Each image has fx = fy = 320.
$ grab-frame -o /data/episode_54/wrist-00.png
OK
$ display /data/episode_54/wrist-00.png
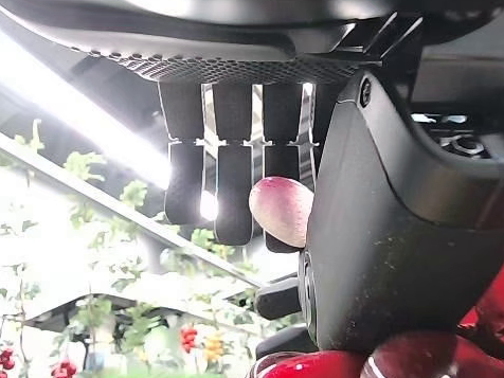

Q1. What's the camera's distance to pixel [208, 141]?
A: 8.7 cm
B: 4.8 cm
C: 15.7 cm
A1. C

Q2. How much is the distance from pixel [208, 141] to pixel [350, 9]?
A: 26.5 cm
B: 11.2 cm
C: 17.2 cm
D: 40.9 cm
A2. B

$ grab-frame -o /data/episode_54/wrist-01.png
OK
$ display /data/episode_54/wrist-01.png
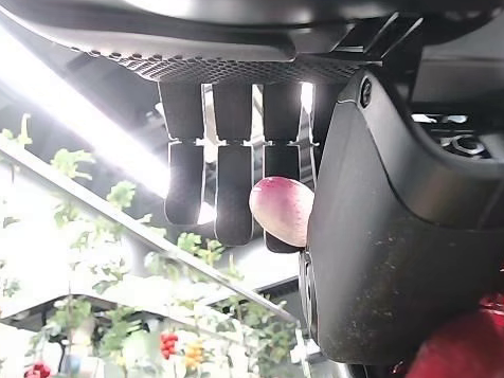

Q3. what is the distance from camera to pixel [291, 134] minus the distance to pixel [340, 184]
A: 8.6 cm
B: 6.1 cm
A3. A

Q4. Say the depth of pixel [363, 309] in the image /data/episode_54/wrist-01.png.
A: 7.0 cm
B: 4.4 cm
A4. A

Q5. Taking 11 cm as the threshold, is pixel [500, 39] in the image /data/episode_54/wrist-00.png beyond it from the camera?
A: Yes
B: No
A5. B

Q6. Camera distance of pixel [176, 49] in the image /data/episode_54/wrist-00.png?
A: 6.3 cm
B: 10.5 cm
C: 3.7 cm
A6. A

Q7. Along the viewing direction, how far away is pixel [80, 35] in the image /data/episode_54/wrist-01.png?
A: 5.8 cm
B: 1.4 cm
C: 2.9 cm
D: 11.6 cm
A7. A

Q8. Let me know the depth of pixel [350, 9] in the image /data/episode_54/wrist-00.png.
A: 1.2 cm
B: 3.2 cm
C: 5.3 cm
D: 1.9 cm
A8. C

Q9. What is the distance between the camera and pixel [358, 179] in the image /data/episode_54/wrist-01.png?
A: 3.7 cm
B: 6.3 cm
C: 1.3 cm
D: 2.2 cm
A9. B

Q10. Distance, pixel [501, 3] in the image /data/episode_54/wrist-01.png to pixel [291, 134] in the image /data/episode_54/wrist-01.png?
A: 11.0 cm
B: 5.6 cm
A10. A

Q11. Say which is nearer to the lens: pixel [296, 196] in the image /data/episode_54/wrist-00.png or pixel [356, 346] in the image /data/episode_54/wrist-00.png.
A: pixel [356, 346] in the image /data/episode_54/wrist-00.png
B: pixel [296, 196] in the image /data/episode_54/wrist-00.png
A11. A

